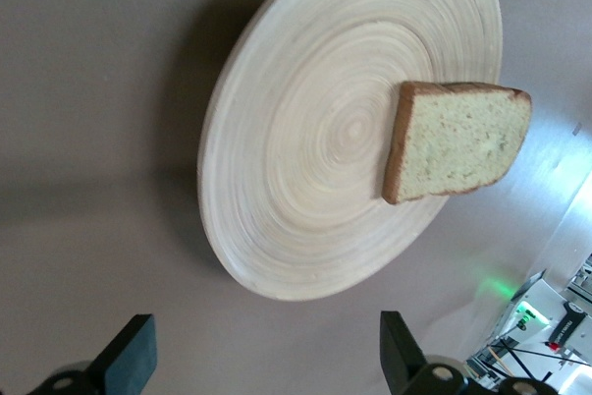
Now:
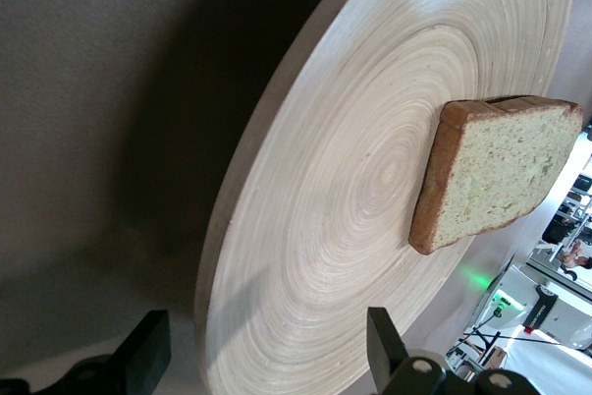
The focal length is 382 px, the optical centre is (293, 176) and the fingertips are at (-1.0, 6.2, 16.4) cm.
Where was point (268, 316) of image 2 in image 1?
[253, 209]
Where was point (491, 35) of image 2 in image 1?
[434, 32]
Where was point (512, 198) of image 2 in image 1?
[471, 168]
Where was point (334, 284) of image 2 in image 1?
[311, 211]
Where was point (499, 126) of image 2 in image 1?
[446, 101]
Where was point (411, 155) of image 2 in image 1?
[375, 119]
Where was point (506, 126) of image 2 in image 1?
[452, 102]
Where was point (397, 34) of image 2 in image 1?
[341, 23]
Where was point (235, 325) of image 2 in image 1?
[225, 197]
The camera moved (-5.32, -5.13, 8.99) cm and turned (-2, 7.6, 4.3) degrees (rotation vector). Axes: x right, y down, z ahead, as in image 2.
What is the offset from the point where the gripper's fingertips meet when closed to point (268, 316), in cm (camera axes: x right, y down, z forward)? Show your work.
Match in image 1: (253, 209)
Lens distortion: small
Without the rotation = (253, 209) rotated by (2, -7.6, -4.3) degrees = (203, 201)
Shift in y = 201 - 316 = -115 px
Pixels from centre = 201 - 176 = 25 px
Depth = (focal length * move down - pixels from centre * move ahead) / shift = (382 * (-5.13) - 25 * 8.99) / (-115) = (-1959.66 - 224.75) / (-115) = -2184.41 / (-115) = 19.0 cm
Right of the camera = (x - centre x) * depth / focal length = (268 - 293) * 19.0 / 382 = -1.2 cm
Down from the camera = (y - centre y) * depth / focal length = (316 - 176) * 19.0 / 382 = 7.0 cm
Offset = (right, down, depth) - fingertips = (-1.2, 7.0, 19.0) - (-1.0, 6.2, 16.4) = (-0.2, 0.8, 2.6) cm
Would closing now pinch that exact spot? no
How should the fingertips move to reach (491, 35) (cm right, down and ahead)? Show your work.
Match in image 1: (434, 32)
Lens distortion: small
Without the rotation = (434, 32) rotated by (2, -7.6, -4.3) degrees = (369, 14)
Shift in x = 369 - 491 = -122 px
Pixels from centre = 369 - 293 = 76 px
Depth = (focal length * move right - pixels from centre * move ahead) / shift = (382 * (-5.32) - 76 * 8.99) / (-122) = (-2032.24 - 683.24) / (-122) = -2715.48 / (-122) = 22.3 cm
Right of the camera = (x - centre x) * depth / focal length = (491 - 293) * 22.3 / 382 = 11.6 cm
Down from the camera = (y - centre y) * depth / focal length = (35 - 176) * 22.3 / 382 = -8.2 cm
Offset = (right, down, depth) - fingertips = (11.6, -8.2, 22.3) - (-1.0, 6.2, 16.4) = (12.6, -14.4, 5.9) cm
Would closing now pinch that exact spot? no
